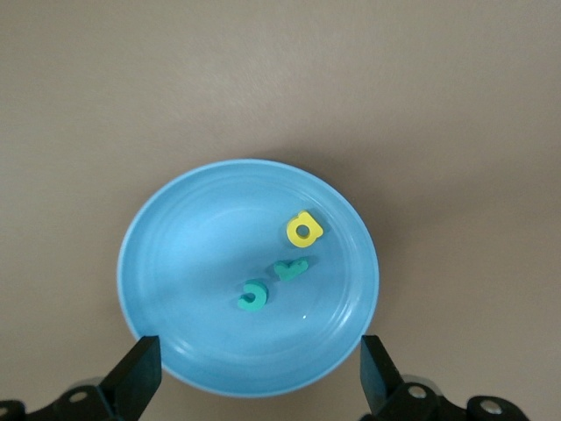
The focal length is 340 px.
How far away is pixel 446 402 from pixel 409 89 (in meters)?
0.21

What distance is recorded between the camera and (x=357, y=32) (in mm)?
238

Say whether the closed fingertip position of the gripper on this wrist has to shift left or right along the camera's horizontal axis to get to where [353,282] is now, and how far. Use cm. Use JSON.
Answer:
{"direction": "right", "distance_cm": 6.6}

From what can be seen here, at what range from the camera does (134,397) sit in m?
0.12

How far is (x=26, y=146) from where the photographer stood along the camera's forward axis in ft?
0.81

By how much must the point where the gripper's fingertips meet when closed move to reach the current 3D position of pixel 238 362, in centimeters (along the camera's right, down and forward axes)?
(-2.7, 6.4, 12.3)

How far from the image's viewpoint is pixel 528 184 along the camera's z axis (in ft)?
0.89

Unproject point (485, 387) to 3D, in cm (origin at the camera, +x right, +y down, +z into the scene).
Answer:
(19.0, 16.3, 31.7)

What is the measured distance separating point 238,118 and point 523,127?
0.22 m

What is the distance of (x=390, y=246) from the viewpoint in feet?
0.91

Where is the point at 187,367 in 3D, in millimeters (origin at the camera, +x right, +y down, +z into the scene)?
(-79, 126, 278)

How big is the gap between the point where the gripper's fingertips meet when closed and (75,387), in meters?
0.08

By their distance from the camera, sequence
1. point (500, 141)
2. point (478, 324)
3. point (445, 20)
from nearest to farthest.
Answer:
1. point (445, 20)
2. point (500, 141)
3. point (478, 324)

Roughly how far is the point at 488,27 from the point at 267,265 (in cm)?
23.8

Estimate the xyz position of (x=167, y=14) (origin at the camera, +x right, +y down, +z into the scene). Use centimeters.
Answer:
(-7.9, -13.7, 23.1)

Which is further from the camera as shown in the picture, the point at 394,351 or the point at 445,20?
the point at 394,351

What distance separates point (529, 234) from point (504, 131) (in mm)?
91

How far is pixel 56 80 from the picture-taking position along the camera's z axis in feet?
0.78

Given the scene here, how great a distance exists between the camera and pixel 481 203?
0.27 meters

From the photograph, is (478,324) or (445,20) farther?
(478,324)

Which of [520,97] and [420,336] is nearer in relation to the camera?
[520,97]

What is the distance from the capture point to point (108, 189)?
25.8 cm

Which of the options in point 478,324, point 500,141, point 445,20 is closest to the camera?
point 445,20

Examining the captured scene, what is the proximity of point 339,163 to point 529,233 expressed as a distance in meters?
0.17

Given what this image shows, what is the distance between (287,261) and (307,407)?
0.15m

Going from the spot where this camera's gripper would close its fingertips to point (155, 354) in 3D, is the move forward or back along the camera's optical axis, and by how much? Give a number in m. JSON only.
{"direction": "back", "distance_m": 0.020}

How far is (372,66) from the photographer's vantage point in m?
0.24
